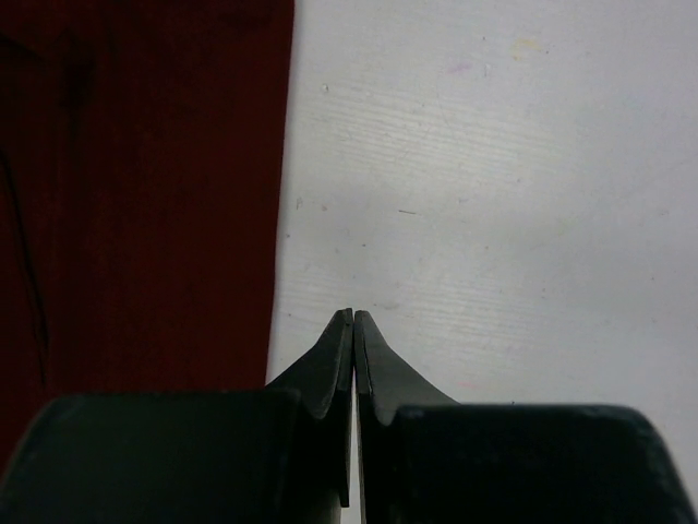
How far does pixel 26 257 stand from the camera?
9.84 inches

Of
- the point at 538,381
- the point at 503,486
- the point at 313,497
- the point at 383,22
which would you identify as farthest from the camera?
the point at 538,381

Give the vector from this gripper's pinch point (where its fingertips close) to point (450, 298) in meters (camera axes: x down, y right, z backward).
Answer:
(0.000, 0.058, -0.111)

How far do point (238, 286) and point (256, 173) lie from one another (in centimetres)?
6.8

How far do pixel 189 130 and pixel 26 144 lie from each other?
92mm

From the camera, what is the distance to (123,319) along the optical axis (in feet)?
0.85

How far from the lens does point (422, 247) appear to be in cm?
25.4

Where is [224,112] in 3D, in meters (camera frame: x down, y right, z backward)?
(-0.085, -0.073, -0.234)

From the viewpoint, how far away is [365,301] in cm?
26.1

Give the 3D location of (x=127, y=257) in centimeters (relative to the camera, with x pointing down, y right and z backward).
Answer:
(-0.7, -13.6, -25.1)

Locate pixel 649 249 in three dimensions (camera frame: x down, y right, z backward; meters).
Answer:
(-0.012, 0.174, -0.254)

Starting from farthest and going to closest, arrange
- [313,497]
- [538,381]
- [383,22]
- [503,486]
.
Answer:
[538,381] → [383,22] → [313,497] → [503,486]

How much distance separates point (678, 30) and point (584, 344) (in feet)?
0.60

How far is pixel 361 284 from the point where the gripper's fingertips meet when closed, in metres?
0.11

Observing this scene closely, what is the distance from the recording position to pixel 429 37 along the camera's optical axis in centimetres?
23.0

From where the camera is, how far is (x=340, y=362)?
0.317ft

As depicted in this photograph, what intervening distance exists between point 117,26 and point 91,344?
0.18 m

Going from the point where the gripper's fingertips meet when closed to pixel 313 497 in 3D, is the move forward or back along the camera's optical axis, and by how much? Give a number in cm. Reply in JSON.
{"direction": "back", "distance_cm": 9.4}

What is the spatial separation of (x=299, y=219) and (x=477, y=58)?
133mm

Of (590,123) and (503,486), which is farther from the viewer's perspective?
(590,123)

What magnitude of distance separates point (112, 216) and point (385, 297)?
0.545ft

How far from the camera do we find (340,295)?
0.855 feet

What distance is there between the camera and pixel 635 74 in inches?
9.20

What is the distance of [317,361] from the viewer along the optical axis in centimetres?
9.7

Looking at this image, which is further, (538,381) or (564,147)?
(538,381)

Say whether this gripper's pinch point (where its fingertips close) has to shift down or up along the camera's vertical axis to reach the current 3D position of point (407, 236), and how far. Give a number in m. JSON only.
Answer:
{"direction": "up", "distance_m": 0.037}

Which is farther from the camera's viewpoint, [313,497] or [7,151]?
[7,151]
